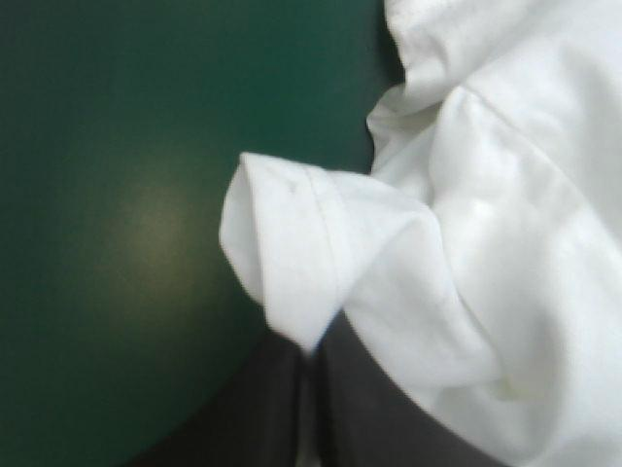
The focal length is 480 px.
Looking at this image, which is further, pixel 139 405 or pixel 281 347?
pixel 139 405

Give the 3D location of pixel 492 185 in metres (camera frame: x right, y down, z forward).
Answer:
(0.055, -0.007, 0.144)

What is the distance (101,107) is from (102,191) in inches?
1.28

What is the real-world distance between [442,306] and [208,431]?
0.275 ft

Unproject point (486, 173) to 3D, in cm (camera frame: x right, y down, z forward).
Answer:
(5.4, -1.1, 14.4)

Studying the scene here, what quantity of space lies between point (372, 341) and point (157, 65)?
130 millimetres

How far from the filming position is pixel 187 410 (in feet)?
0.64

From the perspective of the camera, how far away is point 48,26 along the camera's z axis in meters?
0.19

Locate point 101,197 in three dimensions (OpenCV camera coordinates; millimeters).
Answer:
(-81, -5, 191)

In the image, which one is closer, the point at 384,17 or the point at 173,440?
the point at 173,440

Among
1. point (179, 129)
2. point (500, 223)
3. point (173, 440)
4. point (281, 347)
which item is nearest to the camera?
point (173, 440)

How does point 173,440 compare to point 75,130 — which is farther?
point 75,130

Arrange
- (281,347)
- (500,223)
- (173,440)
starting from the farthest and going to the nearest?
(500,223), (281,347), (173,440)

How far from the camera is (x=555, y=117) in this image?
0.475 feet

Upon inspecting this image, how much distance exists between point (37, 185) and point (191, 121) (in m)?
0.07

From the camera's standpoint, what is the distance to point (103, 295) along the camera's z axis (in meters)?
0.19

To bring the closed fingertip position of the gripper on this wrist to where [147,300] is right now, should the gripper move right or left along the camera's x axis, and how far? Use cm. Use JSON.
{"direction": "left", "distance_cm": 6.5}

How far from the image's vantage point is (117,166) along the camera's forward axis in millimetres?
189

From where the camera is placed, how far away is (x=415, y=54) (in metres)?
0.17

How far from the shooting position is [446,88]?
6.52 inches

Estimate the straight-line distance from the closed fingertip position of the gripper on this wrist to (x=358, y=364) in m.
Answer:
0.04

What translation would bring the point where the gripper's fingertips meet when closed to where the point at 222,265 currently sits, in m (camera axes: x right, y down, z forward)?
(-0.035, -0.010, 0.069)

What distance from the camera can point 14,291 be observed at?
0.646 feet

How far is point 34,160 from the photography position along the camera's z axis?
7.56 inches

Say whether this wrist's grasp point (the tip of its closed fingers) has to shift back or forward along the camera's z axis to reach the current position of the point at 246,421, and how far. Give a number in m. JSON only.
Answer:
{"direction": "back", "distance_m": 0.051}

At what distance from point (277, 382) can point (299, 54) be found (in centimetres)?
13.2

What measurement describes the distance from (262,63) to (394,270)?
0.317ft
